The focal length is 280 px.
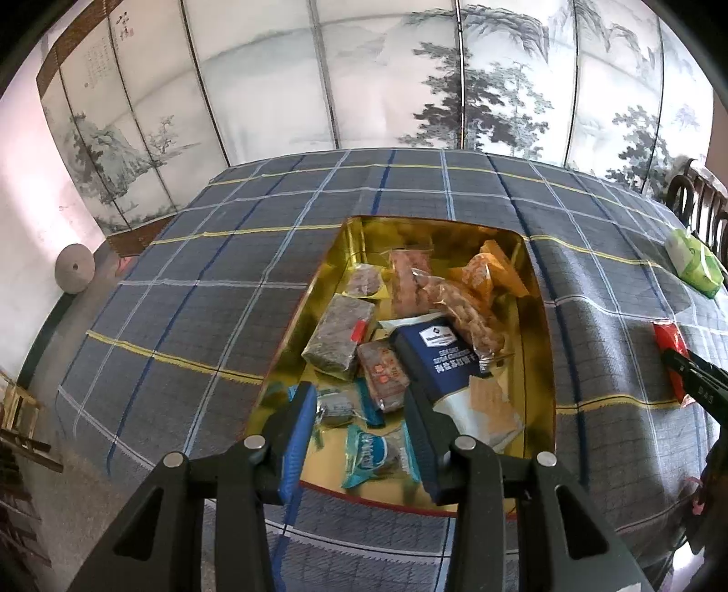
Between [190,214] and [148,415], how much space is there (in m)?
0.423

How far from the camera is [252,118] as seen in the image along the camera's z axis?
865 mm

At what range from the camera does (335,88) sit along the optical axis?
0.777 m

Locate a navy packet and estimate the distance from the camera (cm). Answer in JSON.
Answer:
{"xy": [437, 360], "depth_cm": 17.7}

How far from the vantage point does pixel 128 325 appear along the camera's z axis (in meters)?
0.286

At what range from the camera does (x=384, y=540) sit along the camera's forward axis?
5.21 inches

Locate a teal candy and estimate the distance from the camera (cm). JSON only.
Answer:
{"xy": [369, 456], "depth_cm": 15.0}

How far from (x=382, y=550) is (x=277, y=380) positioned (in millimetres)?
132

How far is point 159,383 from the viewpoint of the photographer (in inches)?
8.86

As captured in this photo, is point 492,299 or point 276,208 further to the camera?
point 276,208

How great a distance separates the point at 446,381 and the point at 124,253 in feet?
7.742

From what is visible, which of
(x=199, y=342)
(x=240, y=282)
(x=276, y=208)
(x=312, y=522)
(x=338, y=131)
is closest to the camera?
(x=312, y=522)

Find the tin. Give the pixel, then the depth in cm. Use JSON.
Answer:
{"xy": [539, 364], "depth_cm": 16.2}

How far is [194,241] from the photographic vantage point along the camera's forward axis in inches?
15.29

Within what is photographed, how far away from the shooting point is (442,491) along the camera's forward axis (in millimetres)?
64

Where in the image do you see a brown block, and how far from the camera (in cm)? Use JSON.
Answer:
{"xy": [339, 337], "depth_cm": 20.1}

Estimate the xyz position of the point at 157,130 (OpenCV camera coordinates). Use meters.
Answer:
(-0.966, -0.882, 0.855)

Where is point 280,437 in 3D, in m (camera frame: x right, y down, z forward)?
(-0.024, 0.037, 0.077)

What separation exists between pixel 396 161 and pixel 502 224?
0.887 feet

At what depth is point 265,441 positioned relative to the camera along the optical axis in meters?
0.073

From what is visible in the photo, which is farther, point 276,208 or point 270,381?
point 276,208
